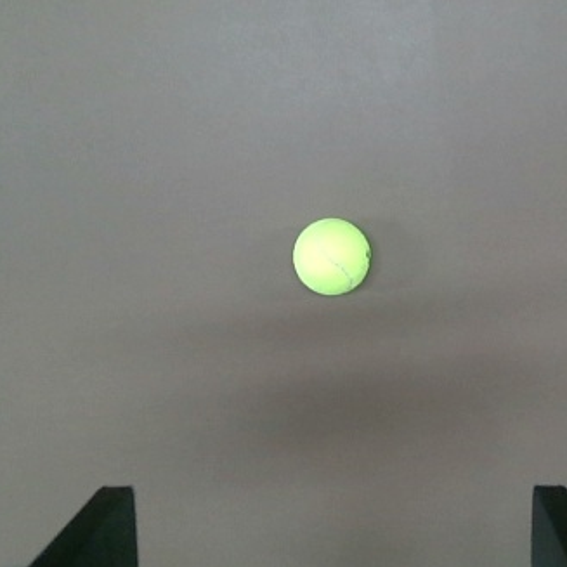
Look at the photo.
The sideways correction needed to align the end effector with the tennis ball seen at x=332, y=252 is 1.1 inches to the left.
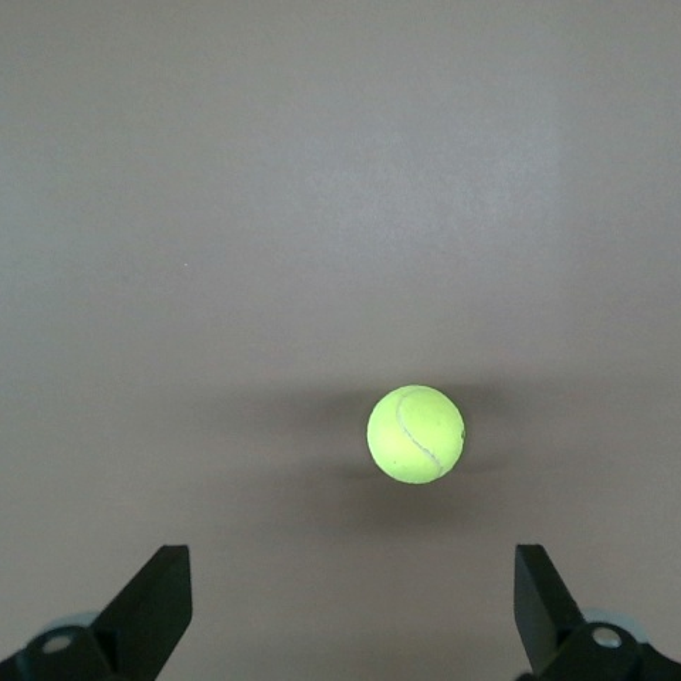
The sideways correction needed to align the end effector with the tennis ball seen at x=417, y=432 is 1.1 inches to the right.
